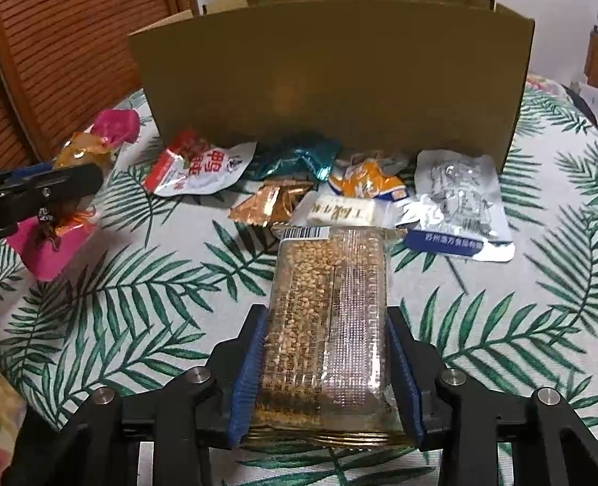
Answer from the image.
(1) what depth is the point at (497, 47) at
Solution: 146 mm
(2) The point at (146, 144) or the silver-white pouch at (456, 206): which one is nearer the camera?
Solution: the silver-white pouch at (456, 206)
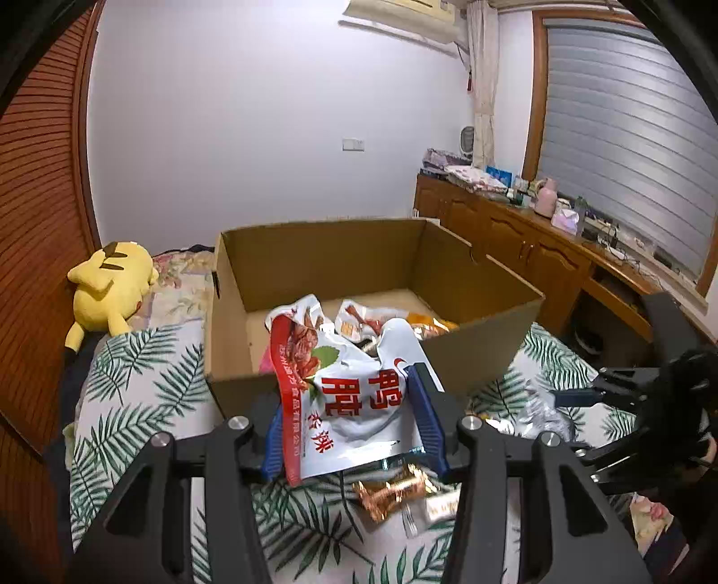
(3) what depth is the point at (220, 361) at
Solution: 159 mm
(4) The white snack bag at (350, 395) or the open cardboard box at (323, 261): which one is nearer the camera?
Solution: the white snack bag
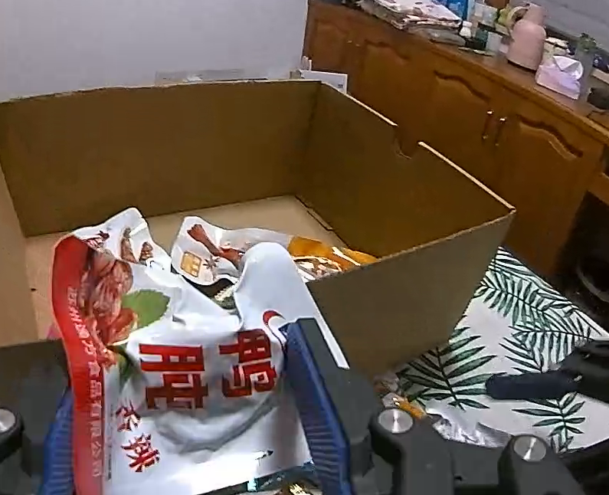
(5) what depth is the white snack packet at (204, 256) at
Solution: 353 mm
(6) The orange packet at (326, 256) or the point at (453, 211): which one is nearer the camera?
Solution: the point at (453, 211)
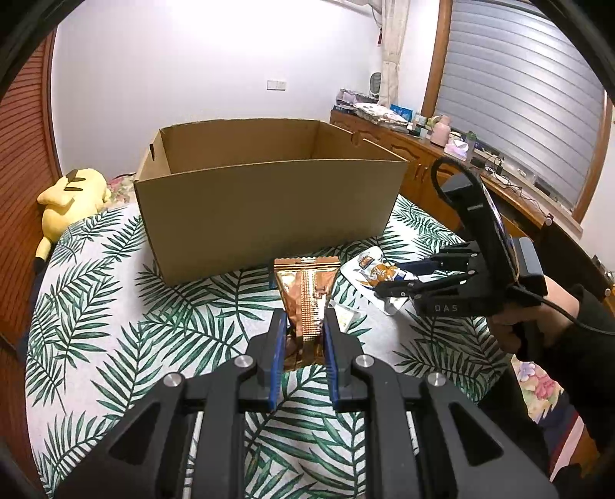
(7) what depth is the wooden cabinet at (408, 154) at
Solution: 1407 mm
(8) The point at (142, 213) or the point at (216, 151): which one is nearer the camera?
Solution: the point at (142, 213)
